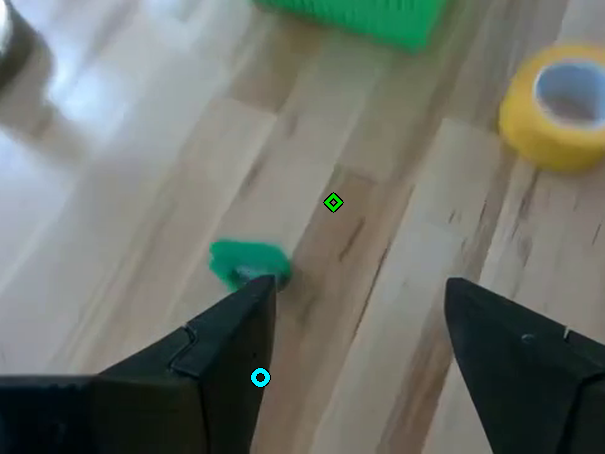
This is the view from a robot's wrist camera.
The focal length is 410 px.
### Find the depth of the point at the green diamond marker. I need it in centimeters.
Relative to the camera, the point at the green diamond marker sits at a depth of 21.7 cm.

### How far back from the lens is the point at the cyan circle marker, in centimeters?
The distance from the camera to the point at the cyan circle marker is 9.3 cm.

